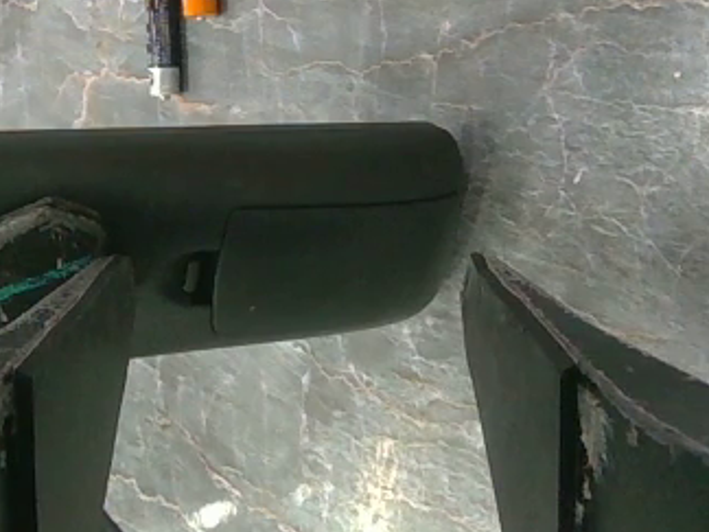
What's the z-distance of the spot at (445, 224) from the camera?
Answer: 188 millimeters.
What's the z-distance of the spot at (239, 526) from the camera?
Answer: 287 millimeters.
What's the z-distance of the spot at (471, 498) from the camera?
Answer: 214 millimeters.
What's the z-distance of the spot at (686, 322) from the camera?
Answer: 168 millimeters.
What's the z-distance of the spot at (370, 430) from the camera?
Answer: 235 millimeters.
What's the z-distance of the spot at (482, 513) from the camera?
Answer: 213 millimeters.
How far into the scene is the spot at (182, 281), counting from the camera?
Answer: 156 millimeters.
